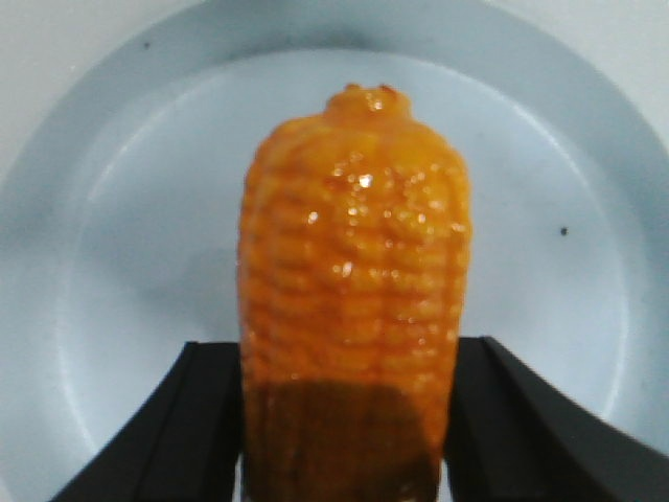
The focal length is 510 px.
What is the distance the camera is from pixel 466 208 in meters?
0.088

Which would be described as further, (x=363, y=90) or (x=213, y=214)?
(x=213, y=214)

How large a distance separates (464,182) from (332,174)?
2.4 cm

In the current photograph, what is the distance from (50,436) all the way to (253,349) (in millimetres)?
93

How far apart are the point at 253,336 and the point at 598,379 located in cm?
10.9

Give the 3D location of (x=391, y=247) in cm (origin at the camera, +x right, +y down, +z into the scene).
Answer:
(0.9, 0.1, 8.0)

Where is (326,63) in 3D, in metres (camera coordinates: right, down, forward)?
(-0.001, -0.045, 0.132)

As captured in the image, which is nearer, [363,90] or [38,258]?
[363,90]

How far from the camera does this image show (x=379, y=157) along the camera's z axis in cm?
8.1

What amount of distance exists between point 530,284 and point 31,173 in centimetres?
13.8

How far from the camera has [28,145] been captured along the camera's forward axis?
137 mm

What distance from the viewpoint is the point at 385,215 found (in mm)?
80

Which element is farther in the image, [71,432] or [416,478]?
[71,432]

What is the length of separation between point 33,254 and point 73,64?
0.170 feet

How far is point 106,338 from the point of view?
14.3 cm

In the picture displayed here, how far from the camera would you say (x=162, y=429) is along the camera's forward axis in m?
0.082

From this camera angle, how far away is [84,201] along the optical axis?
0.455 feet

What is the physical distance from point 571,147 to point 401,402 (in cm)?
8.9

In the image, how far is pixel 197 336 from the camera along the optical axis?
14.3 centimetres

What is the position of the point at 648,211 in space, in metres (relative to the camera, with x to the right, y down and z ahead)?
(0.085, -0.007, 0.139)

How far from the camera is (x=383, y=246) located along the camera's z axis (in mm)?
80
